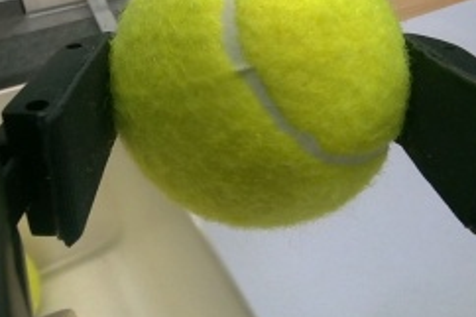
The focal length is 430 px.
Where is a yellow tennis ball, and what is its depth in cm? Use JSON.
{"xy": [260, 85], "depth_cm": 8.1}
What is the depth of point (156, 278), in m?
0.277
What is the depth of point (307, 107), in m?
0.082
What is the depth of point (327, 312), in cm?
28.4
